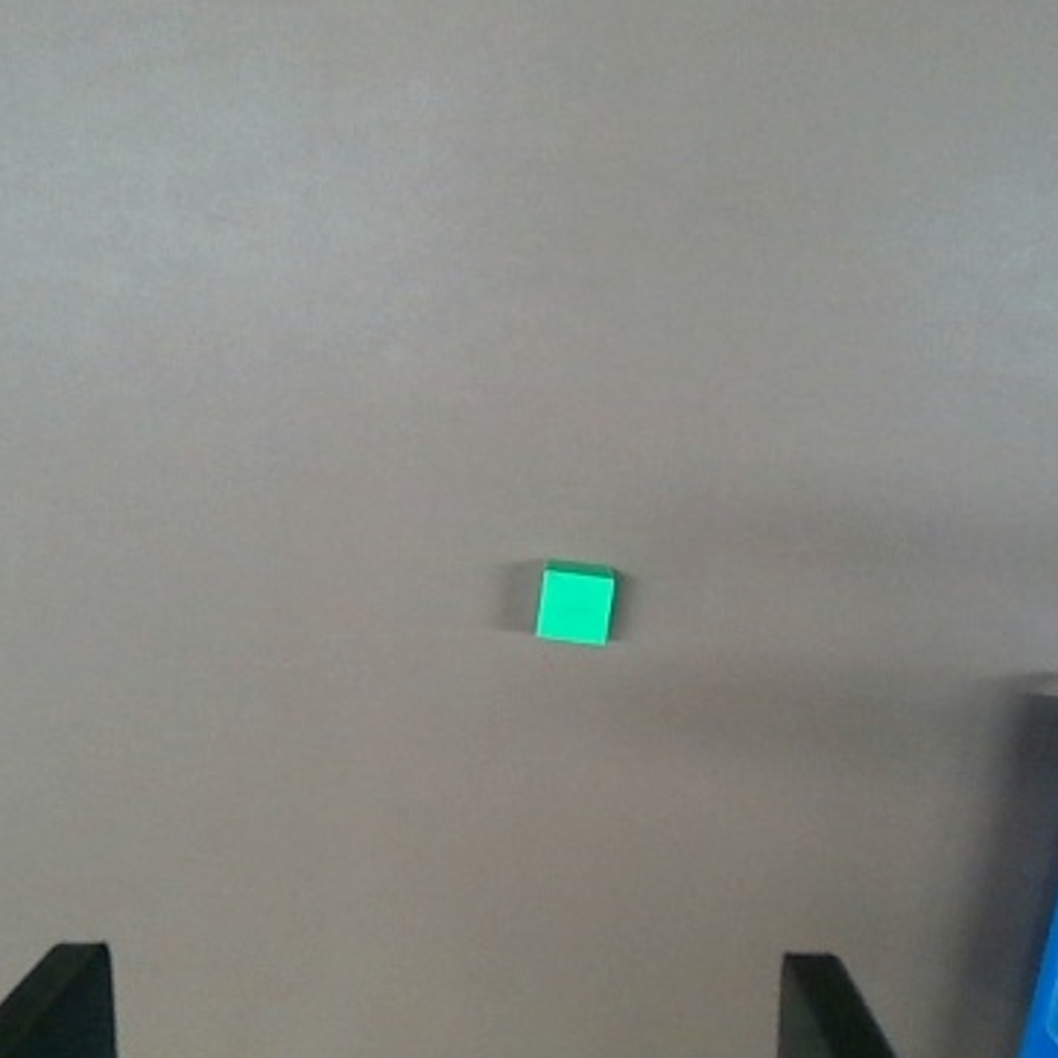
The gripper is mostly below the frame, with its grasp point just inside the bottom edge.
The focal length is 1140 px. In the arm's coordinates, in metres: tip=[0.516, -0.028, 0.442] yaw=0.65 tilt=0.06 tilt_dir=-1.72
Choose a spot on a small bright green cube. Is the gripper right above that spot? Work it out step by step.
Small bright green cube: pixel (580, 591)
Going straight down, the gripper lands at: (537, 612)
Gap right in the image ≈ 0.021 m
Gap up in the image ≈ 0.011 m
Image right, in the arm's axes = (cos(yaw), sin(yaw)) = (cos(0.65), sin(0.65)) = (0.796, 0.605)
Image up, in the arm's axes = (-sin(yaw), cos(yaw)) = (-0.605, 0.796)
Move = gap right × image right + gap up × image up = 0.021 × (0.796, 0.605) + 0.011 × (-0.605, 0.796) = (0.010, 0.021) m
New position = tip + move = (0.516, -0.028) + (0.010, 0.021) = (0.526, -0.007) m
Length of the move = √(0.010² + 0.021²) = 0.023 m
Lined up (within 0.02 m)? 0.023 ≥ 0.02, so no
